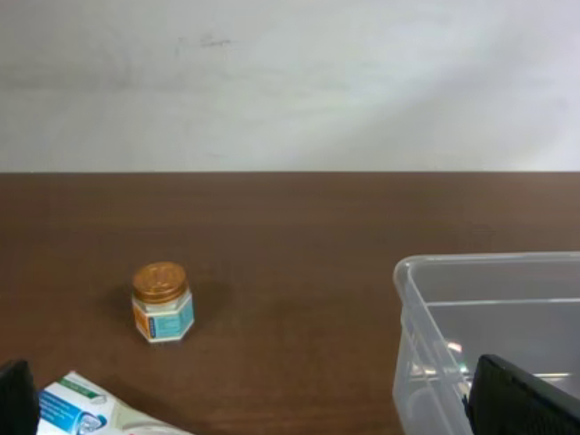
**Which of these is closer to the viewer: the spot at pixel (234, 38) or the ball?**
no ball visible

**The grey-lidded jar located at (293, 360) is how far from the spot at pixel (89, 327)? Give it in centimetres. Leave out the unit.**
can't see any grey-lidded jar

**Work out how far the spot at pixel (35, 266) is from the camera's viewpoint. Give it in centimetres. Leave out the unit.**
41.5

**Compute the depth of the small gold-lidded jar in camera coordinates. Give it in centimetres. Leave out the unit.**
31.8

